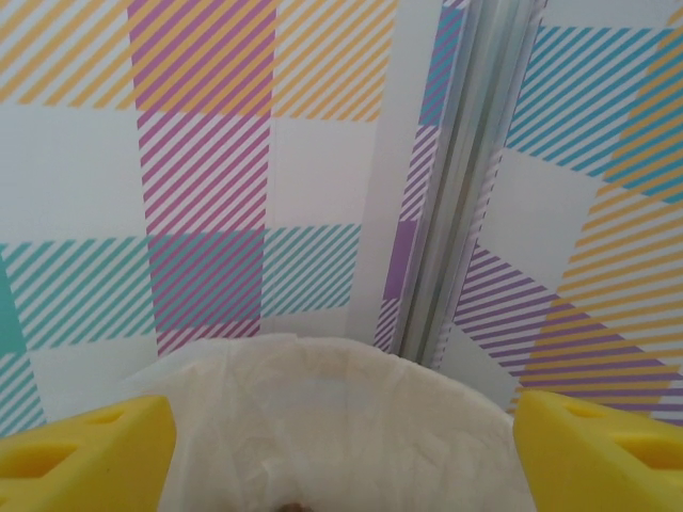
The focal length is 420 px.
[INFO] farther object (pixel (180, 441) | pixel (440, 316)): pixel (440, 316)
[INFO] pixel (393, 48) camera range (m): 0.310
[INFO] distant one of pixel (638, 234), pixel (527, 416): pixel (638, 234)
